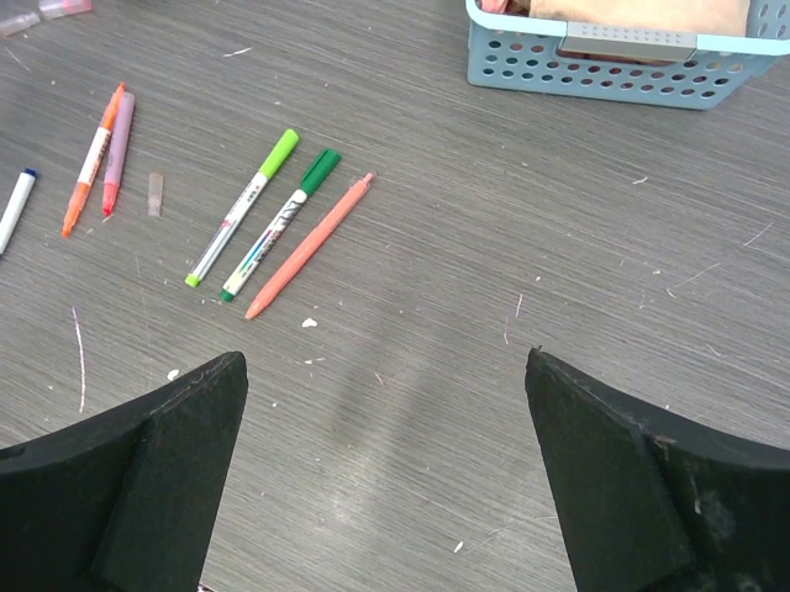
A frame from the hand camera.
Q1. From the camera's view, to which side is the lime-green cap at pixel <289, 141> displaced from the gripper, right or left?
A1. Left.

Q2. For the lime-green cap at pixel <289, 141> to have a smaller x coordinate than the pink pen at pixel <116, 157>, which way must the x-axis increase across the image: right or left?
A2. Left.

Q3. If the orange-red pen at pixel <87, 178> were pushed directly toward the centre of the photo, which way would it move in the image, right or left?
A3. Right.

